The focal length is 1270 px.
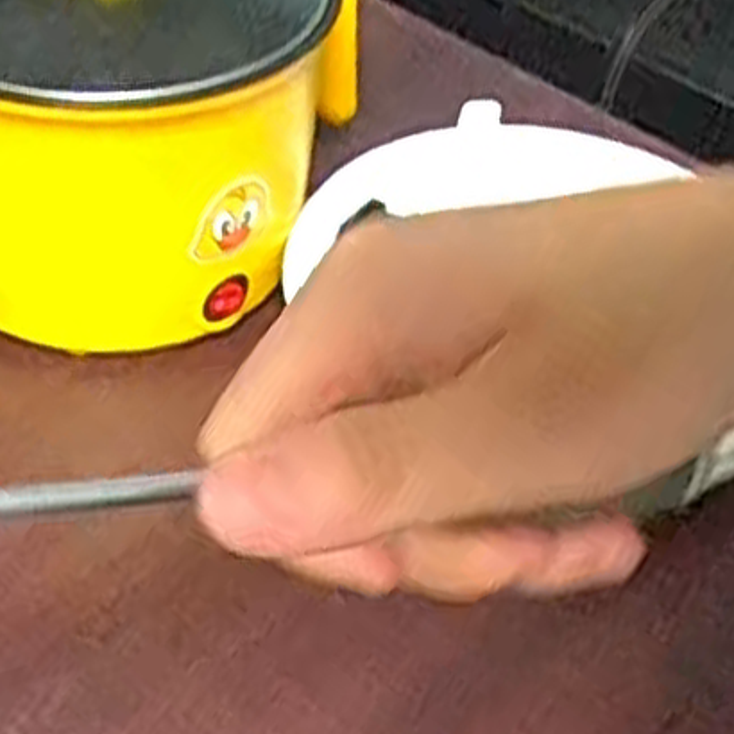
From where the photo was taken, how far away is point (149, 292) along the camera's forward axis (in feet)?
1.566

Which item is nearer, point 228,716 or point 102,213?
point 228,716

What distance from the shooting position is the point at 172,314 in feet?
1.601

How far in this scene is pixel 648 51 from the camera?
25.57 inches

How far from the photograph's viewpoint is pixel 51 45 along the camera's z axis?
536 mm

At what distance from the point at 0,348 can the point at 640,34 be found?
1.186 feet

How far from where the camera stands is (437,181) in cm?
61.7

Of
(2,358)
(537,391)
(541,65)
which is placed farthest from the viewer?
(541,65)

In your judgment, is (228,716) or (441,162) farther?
(441,162)

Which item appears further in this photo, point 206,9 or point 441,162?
point 441,162

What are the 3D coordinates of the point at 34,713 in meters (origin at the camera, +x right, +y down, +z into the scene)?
(-0.102, 0.106, 0.381)

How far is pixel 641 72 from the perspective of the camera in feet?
2.197

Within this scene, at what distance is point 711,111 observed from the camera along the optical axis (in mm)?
665

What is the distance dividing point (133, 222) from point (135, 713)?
0.174 m

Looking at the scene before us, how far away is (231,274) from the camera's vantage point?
19.49 inches

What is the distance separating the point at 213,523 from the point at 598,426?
63 millimetres

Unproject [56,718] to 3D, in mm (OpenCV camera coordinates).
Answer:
(-95, 108, 380)

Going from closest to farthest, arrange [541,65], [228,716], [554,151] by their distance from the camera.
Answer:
1. [228,716]
2. [554,151]
3. [541,65]

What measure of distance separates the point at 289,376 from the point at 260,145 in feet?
0.841

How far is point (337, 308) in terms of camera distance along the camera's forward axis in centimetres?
21.7

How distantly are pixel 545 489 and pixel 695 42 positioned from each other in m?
0.470

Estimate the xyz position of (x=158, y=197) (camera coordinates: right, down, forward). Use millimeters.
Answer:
(-74, -60, 445)

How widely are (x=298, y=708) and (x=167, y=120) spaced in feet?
0.642
